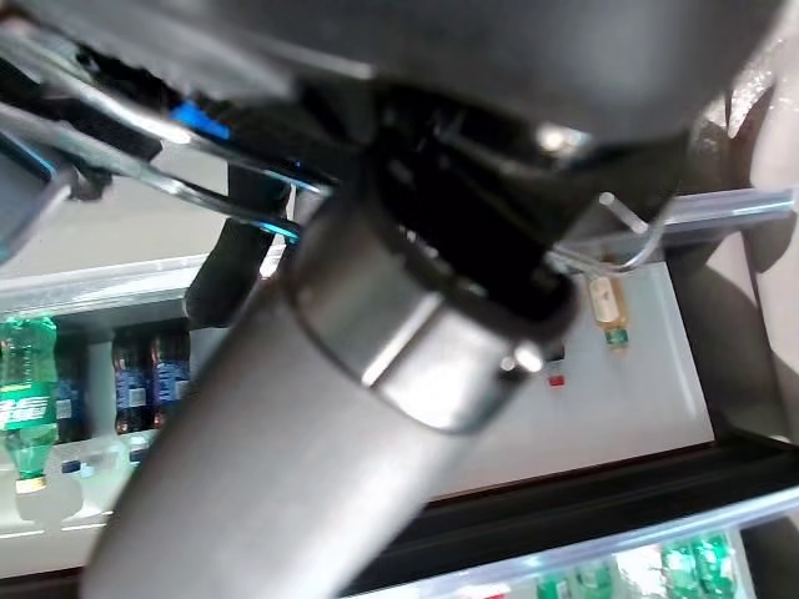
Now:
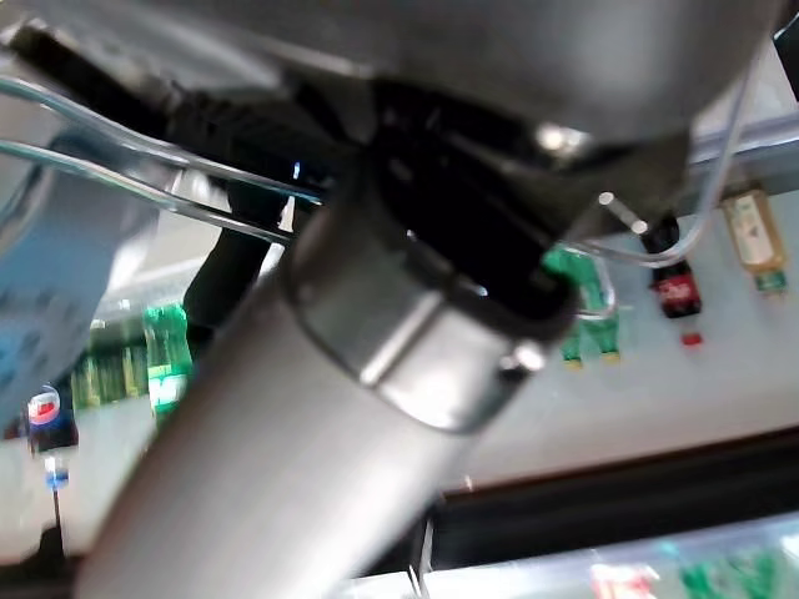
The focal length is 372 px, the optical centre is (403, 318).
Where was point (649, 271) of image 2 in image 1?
hidden
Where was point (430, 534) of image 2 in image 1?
hidden
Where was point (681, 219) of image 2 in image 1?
hidden
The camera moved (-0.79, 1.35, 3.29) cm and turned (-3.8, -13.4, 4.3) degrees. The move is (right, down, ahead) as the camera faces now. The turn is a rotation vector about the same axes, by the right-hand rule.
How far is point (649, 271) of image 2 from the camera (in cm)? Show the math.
Same point in image 1: hidden, so can't triangulate
Estimated depth: about 66.8 cm
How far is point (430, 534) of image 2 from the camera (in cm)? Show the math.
Same point in image 1: hidden, so can't triangulate
Estimated depth: about 52.2 cm
